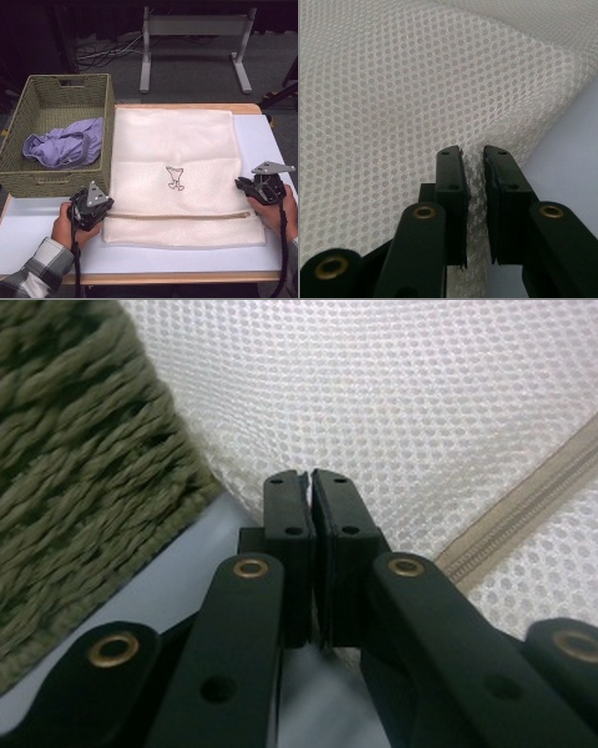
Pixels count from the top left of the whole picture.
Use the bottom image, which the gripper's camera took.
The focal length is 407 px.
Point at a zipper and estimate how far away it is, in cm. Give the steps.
Location: (557, 459)
Endpoints: (559, 452), (587, 482)
Size in the image = √((587 - 559)² + (482 - 452)²) = 41 px
Physical size ≈ 1.1 cm
Distance = focal length × physical size / size in the image = 407 × 1.1 / 41 = 10.9 cm
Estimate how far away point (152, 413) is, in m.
0.083
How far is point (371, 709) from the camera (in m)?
0.097
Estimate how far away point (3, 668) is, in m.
0.099
